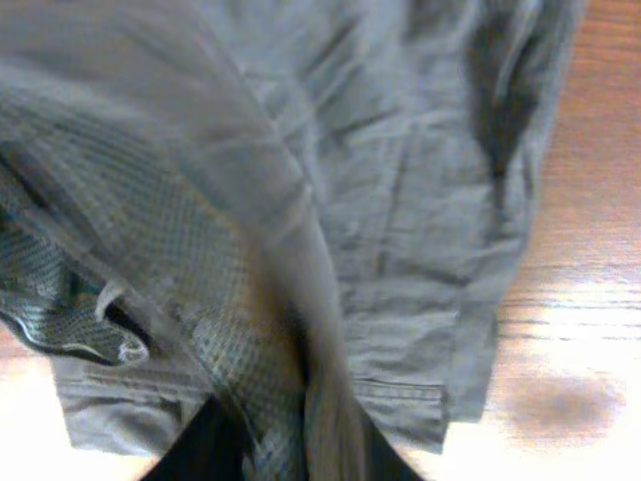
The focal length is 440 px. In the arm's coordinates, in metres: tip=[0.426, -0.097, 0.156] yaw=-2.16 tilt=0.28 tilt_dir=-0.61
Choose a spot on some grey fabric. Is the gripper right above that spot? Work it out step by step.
Grey fabric: pixel (383, 134)
Spot straight below the gripper: (282, 248)
Gap right in the image: about 0.057 m
Gap up in the image: about 0.068 m
Image right, in the arm's axes = (cos(yaw), sin(yaw)) = (cos(-2.16), sin(-2.16)) = (-0.556, -0.831)
Image up, in the arm's axes = (-sin(yaw), cos(yaw)) = (0.831, -0.556)
Move = gap right * image right + gap up * image up = 0.057 * (-0.556, -0.831) + 0.068 * (0.831, -0.556) = (0.025, -0.085) m
Goal = tip + move = (0.426, -0.097) + (0.025, -0.085) = (0.451, -0.182) m
Length of the move = sqrt(0.025^2 + (-0.085)^2) = 0.089 m
Lined up (within 0.02 m)? 0.089 >= 0.02, so no
